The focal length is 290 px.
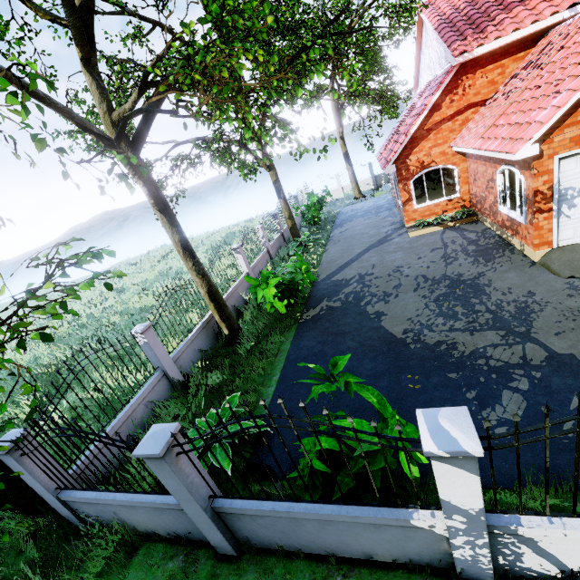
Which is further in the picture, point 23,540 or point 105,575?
point 23,540

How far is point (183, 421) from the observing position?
7309mm

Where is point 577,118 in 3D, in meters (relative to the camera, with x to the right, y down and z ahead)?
(6.93, -4.14, 6.98)

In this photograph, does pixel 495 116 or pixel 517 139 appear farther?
pixel 495 116

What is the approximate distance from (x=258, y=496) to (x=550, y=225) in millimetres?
10018

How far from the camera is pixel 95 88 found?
695 cm

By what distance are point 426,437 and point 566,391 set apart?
441cm

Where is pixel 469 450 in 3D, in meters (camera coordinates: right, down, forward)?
(1.41, 1.26, 2.27)

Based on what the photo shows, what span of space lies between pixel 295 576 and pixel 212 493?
1509 mm

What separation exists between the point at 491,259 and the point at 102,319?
1970 centimetres

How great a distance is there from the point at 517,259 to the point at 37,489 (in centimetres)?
1305

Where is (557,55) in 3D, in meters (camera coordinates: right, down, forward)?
(7.78, -6.81, 8.43)

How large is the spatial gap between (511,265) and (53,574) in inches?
505

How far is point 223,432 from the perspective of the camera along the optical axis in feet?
19.6

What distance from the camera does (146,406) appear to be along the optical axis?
24.1ft

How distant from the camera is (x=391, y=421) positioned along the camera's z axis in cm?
327

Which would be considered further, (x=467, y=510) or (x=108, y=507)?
(x=108, y=507)

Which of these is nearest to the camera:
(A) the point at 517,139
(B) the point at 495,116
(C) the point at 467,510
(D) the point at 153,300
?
(C) the point at 467,510

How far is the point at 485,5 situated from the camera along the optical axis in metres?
11.7

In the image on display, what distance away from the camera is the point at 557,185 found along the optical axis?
764 cm

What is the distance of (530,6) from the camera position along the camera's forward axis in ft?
34.8

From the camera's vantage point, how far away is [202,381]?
8.64 metres

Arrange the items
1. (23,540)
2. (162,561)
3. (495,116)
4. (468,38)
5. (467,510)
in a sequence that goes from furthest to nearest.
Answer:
(468,38) > (495,116) > (23,540) > (162,561) > (467,510)
